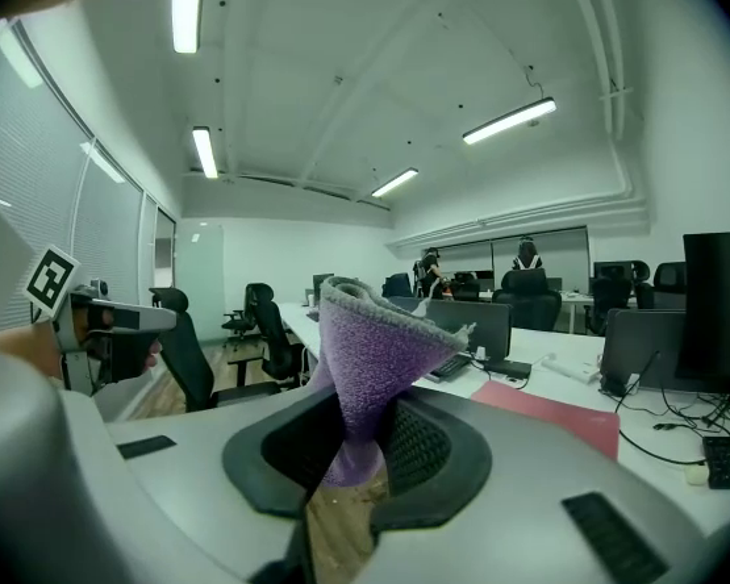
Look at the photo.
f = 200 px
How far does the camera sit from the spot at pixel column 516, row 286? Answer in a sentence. The camera is 1.25 metres from the spot at pixel column 516, row 286.
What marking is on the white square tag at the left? It has a black and white blocky marker pattern, like a fiducial tag.
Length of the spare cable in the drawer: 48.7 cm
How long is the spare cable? The spare cable is 48.7 cm long.
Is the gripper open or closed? The gripper is mostly closed, pinching the item between its jaws.
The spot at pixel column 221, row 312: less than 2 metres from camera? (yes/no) no
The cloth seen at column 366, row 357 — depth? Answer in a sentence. Its depth is about 0.07 metres.
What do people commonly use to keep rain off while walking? An umbrella
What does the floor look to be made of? The floor looks like it is made of wood or a wood-look material.
